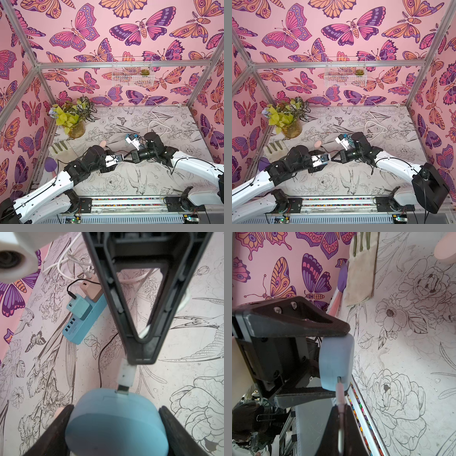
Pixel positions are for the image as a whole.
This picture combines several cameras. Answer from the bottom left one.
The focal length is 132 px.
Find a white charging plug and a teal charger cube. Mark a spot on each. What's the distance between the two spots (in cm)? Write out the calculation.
White charging plug: at (126, 374), depth ≈ 8.1 cm
Teal charger cube: at (77, 308), depth ≈ 29.4 cm
Difference in the image plane ≈ 12.5 cm
Depth difference = 29.4 - 8.1 = 21.3 cm
Straight-line distance = sqrt(difference in the image plane^2 + depth difference^2) = sqrt(12.5^2 + 21.3^2) = 24.7 cm
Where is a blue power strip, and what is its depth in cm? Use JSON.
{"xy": [81, 319], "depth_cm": 31.6}
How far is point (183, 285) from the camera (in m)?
0.065
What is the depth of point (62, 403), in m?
0.310
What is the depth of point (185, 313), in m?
0.253
